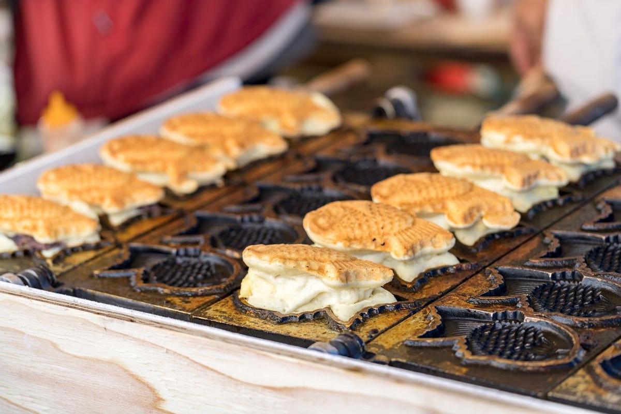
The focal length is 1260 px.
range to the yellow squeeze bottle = 2.0 meters
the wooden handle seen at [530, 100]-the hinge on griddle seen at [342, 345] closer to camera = the hinge on griddle
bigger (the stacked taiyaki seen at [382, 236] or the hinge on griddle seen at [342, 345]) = the stacked taiyaki
